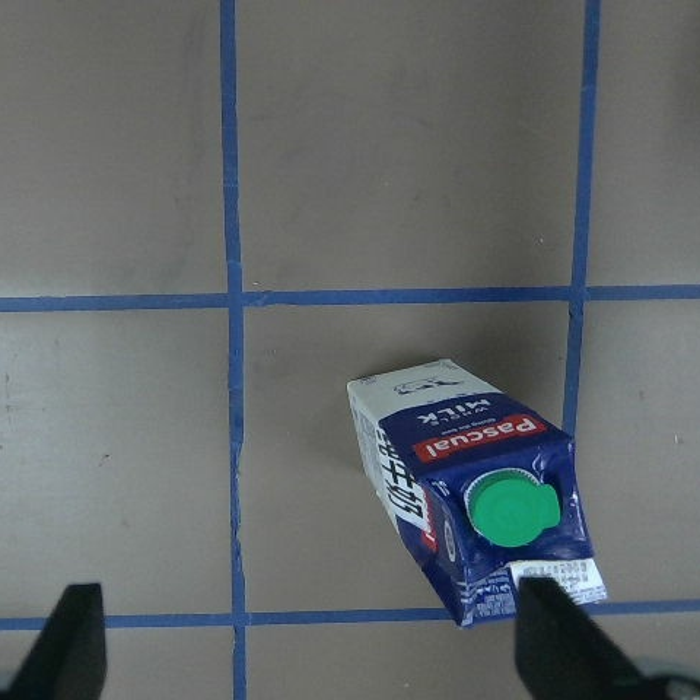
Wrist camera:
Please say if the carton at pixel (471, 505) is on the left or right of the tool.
right
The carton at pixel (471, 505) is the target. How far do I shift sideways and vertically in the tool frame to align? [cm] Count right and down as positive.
[8.0, 2.2]
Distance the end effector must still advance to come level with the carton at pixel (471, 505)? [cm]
12.7
